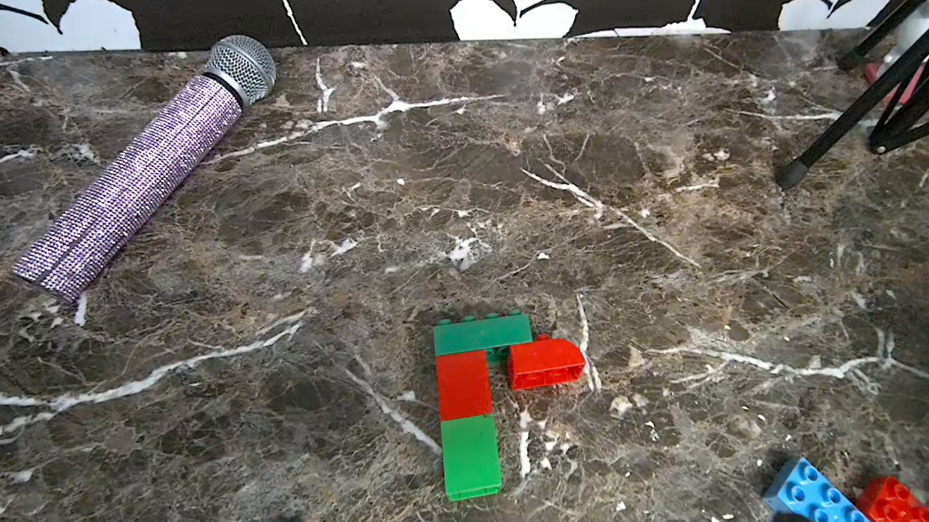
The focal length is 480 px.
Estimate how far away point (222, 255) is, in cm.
35.6
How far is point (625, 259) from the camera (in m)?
0.387
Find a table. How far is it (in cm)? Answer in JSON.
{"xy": [670, 223], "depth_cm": 40.8}
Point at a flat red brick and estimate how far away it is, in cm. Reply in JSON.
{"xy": [464, 385], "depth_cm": 29.2}
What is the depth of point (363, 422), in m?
0.307
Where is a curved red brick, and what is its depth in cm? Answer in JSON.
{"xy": [546, 362], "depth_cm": 30.4}
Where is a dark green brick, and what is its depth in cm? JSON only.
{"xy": [483, 336], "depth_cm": 30.9}
